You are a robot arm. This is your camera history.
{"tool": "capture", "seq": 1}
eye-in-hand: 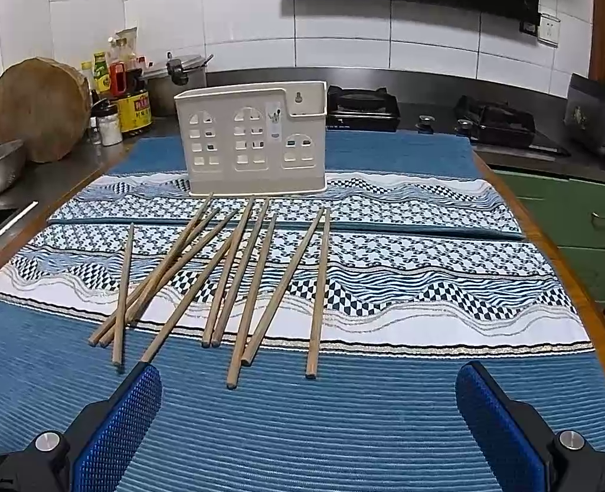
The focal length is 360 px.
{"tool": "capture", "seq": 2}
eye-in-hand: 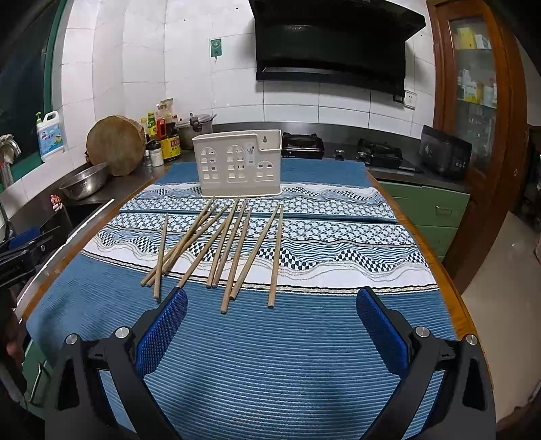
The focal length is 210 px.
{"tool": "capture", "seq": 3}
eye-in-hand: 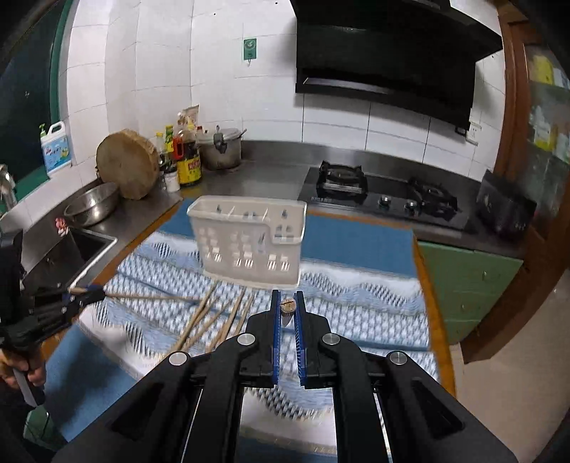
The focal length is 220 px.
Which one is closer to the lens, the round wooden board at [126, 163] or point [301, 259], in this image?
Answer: point [301, 259]
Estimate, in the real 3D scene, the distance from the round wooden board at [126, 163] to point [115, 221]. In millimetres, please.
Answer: about 242 mm
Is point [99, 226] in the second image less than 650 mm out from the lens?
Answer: yes
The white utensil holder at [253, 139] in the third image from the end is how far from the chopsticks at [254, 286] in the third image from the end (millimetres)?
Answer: about 209 mm
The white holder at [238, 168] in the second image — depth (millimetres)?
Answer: about 436 mm
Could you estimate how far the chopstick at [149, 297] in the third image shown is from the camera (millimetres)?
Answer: about 361 mm
